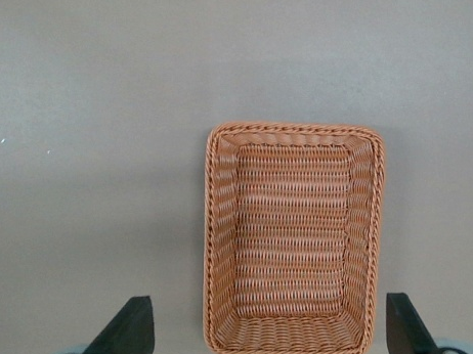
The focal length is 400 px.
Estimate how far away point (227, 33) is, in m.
0.580
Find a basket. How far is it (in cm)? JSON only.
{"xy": [295, 190], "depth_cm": 60.1}
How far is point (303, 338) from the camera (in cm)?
58.1
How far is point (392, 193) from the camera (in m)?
0.607
